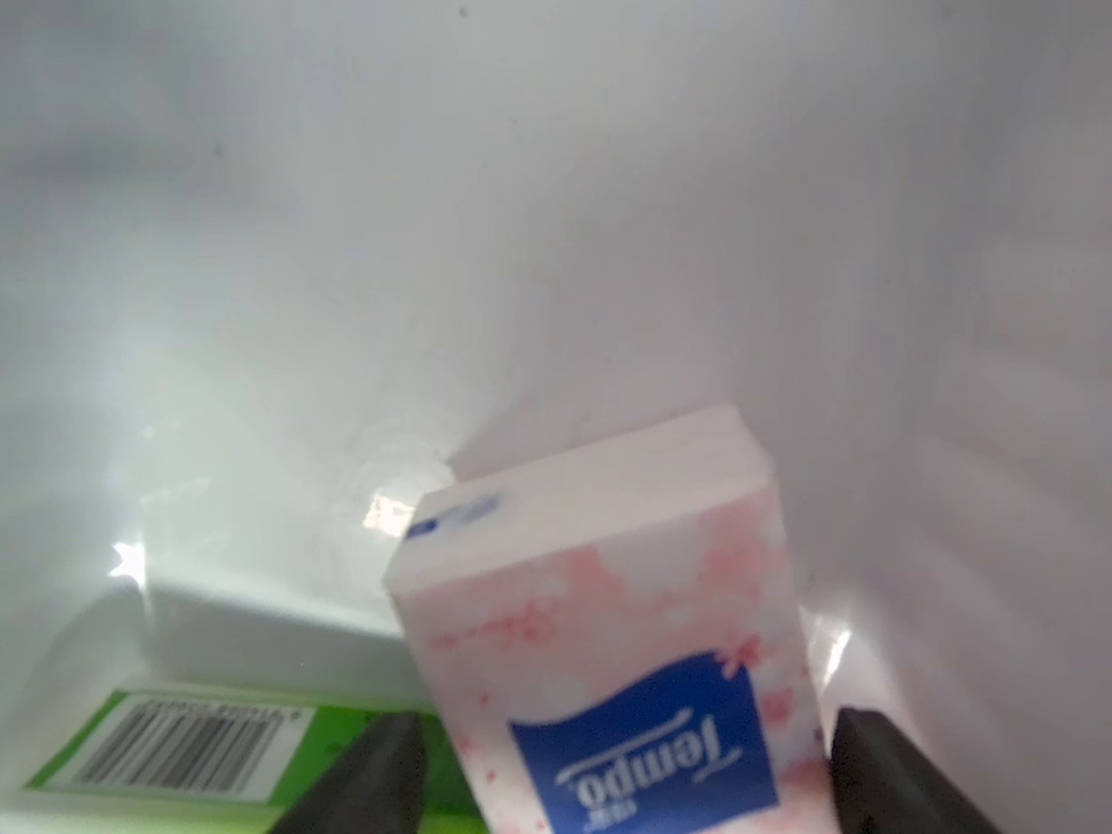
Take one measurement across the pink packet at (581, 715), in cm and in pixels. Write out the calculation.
True span ≈ 5.0 cm
Endpoints: (456, 753), (806, 647)
Span in pixels = √((806 − 456)² + (753 − 647)²) = 366 px
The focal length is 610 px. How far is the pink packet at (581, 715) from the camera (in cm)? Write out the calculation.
Depth = focal length × true span ÷ span in pixels = 610 × 5.0 ÷ 366 = 8.3 cm
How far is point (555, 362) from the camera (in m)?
0.099
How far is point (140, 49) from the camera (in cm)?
8.2
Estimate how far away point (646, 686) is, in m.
0.084
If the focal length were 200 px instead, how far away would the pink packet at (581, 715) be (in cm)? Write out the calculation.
Depth = focal length × true span ÷ span in pixels = 200 × 5.0 ÷ 366 = 2.7 cm
